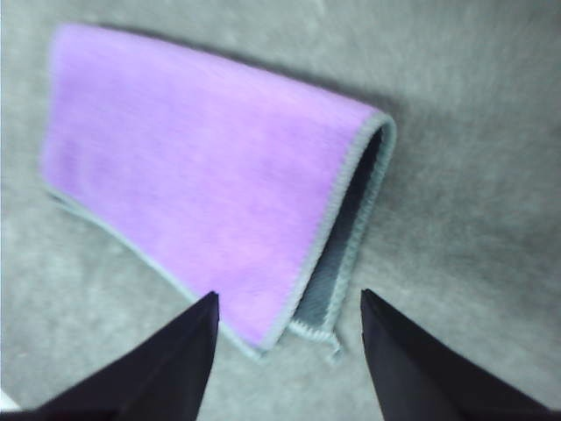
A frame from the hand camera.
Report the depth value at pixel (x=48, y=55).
29.7 cm

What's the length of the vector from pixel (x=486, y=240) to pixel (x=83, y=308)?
25.6 cm

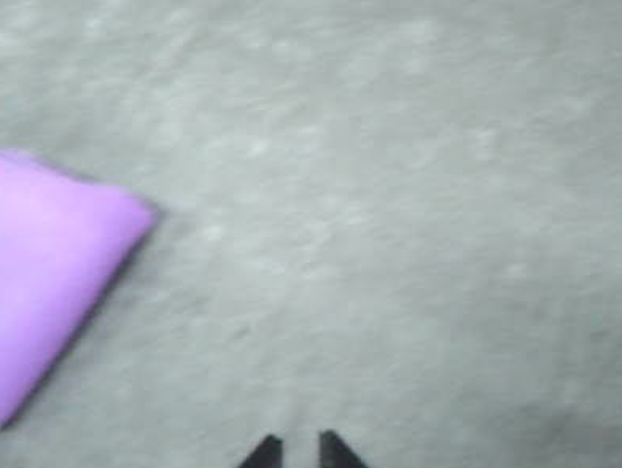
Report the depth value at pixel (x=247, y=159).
36.1 cm

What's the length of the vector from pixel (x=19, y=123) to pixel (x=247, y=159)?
14.4 cm

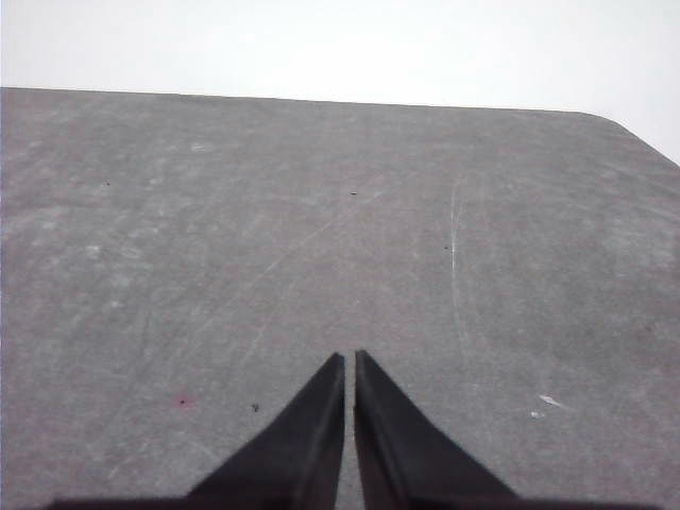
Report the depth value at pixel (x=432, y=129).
62.3 cm

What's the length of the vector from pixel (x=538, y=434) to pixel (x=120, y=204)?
36.3 cm

